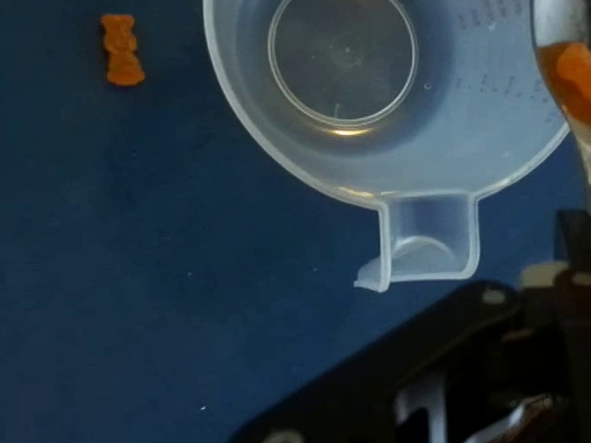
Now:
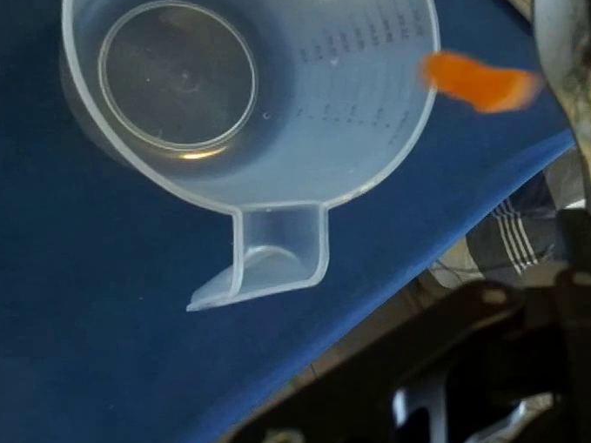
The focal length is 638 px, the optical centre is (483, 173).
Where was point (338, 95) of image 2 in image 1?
[496, 63]
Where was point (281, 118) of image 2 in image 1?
[442, 88]
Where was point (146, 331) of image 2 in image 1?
[322, 300]
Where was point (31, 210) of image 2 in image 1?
[217, 188]
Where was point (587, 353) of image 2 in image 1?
on the gripper
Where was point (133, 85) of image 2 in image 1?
[300, 63]
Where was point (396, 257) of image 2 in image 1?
hidden
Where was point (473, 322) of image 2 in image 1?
on the gripper
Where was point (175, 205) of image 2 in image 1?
hidden
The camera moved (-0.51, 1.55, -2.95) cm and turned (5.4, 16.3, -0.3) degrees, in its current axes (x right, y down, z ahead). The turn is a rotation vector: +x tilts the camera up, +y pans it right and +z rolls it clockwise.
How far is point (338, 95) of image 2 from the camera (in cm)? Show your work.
In image 1: (496, 63)
Lens distortion: small
Without the rotation = (496, 63) rotated by (-5.4, -16.3, 0.3) degrees = (312, 121)
Shift in x = 312 − 338 = -26 px
Pixels from centre = 312 − 483 = -171 px
Depth = (focal length × move right − pixels from centre × move ahead) / shift = (638 × (-0.51) − (-171) × (-2.95)) / (-26) = (-325.38 − 504.45) / (-26) = -829.83 / (-26) = 31.9 cm
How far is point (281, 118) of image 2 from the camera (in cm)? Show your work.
In image 1: (442, 88)
Lens distortion: small
Without the rotation = (442, 88) rotated by (-5.4, -16.3, 0.3) degrees = (252, 145)
Shift in x = 252 − 281 = -29 px
Pixels from centre = 252 − 483 = -231 px
Depth = (focal length × move right − pixels from centre × move ahead) / shift = (638 × (-0.51) − (-231) × (-2.95)) / (-29) = (-325.38 − 681.45) / (-29) = -1006.83 / (-29) = 34.7 cm
